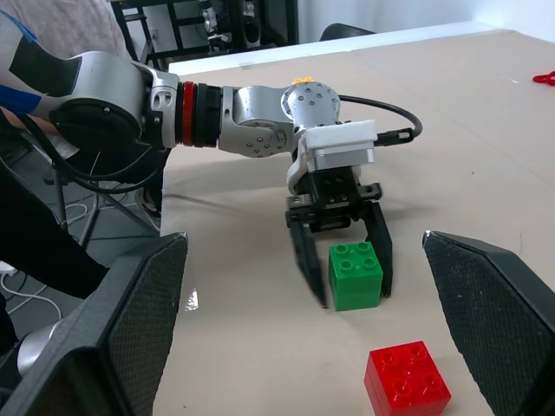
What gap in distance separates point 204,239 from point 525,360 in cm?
27.8

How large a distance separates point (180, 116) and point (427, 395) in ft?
0.86

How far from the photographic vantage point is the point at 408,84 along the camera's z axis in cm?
57.5

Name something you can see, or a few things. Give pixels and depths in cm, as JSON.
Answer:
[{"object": "green cube", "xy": [355, 276], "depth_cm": 22.4}]

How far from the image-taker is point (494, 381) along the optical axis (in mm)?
71

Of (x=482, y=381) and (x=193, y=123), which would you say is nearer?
(x=482, y=381)

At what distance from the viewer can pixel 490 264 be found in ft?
0.24

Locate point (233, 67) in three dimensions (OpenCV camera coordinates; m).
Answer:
(-0.085, -0.299, 0.727)

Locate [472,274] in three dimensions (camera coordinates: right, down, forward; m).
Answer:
(0.045, 0.015, 0.078)

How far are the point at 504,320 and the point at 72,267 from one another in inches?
42.00

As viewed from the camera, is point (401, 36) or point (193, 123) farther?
point (401, 36)

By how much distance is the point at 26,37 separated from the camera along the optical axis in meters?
0.24

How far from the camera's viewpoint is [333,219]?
0.29 metres

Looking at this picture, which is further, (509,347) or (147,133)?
(147,133)

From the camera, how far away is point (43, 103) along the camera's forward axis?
0.833 feet

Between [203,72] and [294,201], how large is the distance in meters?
0.54

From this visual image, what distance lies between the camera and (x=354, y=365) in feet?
0.70

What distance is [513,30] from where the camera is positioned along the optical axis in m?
0.78
